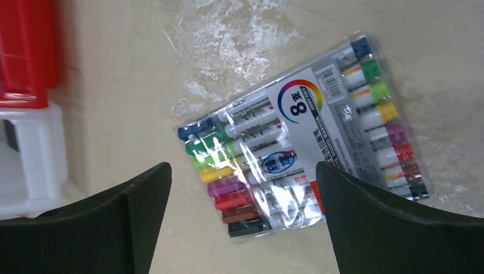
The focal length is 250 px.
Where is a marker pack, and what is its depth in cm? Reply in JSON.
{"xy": [321, 114], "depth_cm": 14.6}
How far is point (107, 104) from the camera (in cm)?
22.6
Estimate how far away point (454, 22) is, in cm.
11.4
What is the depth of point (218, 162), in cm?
18.1
